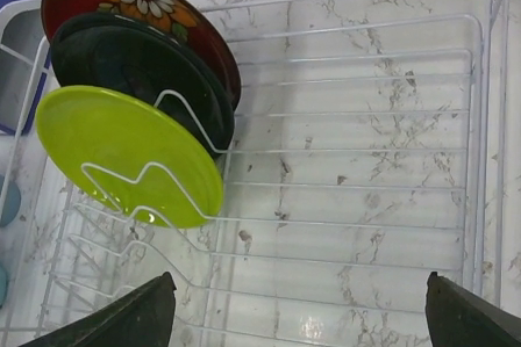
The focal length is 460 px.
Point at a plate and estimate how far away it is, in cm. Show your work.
Location: (104, 128)
Opposite edges: (38, 106), (220, 207)
Apparent span = sqrt((220 - 38)**2 + (207 - 106)**2) = 208 px
Actual span ~ 14.5 cm
Depth = focal length * actual span / apparent span = 460 * 14.5 / 208 = 32.1 cm
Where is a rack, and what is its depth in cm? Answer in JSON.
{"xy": [355, 166], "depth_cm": 36.9}
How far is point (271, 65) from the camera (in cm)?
41.7
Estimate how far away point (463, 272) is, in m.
0.325
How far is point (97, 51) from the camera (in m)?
0.338
